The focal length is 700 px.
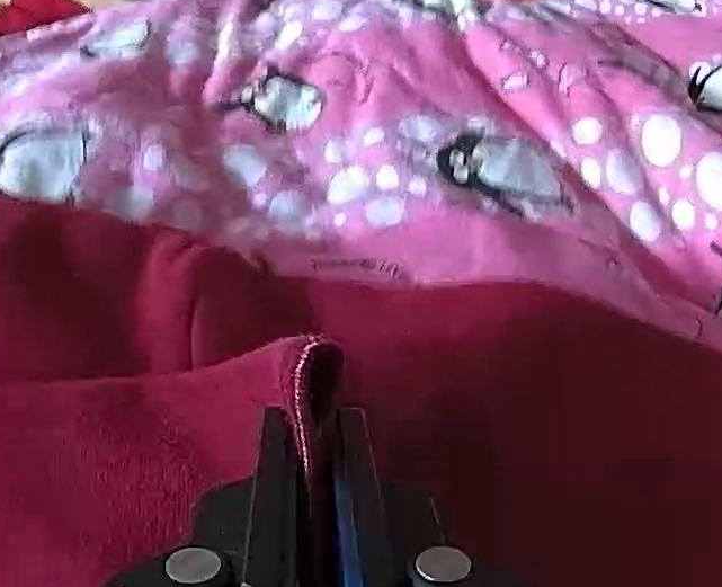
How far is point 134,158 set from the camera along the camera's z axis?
25.1 cm

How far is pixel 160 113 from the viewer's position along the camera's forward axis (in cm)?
27.9

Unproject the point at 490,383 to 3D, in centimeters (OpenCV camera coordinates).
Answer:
(3.2, 2.2, 16.7)

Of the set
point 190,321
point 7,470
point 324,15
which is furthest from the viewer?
point 324,15

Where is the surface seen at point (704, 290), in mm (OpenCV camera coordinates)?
(131, 0, 240)

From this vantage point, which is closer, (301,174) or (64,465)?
(64,465)

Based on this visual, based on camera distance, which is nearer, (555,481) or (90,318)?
(555,481)

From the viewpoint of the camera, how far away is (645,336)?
183 millimetres

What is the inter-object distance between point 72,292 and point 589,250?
16.6 cm

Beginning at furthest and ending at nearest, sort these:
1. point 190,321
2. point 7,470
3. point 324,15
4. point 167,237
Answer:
1. point 324,15
2. point 167,237
3. point 190,321
4. point 7,470

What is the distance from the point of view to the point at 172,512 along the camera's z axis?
0.130 m

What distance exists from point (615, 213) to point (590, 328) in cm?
9.8

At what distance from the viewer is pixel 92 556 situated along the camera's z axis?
12.4cm

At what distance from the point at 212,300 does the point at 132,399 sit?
0.142 ft

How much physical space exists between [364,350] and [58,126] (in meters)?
0.167

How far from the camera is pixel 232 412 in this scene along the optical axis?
0.143 meters

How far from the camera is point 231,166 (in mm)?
265

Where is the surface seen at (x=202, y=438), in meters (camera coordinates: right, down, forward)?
(-0.033, 0.031, 0.141)

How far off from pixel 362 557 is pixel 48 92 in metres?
0.273

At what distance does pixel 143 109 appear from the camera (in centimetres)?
27.7

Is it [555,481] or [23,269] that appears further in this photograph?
[23,269]

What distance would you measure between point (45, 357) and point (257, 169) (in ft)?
0.405

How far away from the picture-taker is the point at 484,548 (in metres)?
0.138
